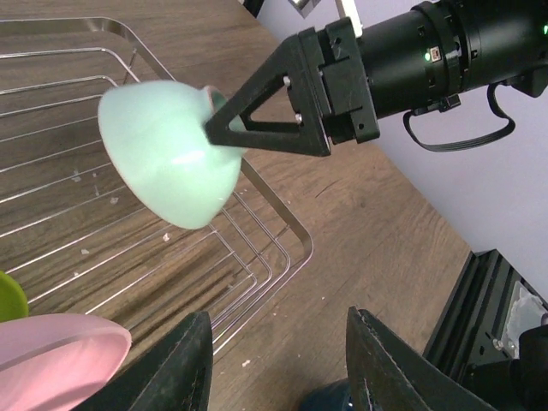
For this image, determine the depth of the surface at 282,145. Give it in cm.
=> 19.8 centimetres
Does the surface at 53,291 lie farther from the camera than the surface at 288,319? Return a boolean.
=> false
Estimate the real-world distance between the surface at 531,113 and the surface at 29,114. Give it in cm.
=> 70.2 centimetres
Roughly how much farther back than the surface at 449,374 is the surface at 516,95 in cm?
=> 10.1 centimetres
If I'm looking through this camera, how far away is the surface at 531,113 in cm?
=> 53.5 centimetres
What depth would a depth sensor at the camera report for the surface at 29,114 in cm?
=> 35.8 centimetres
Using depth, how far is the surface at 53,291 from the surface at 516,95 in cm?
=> 67.9 centimetres
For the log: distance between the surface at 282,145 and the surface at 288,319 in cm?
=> 23.6 centimetres
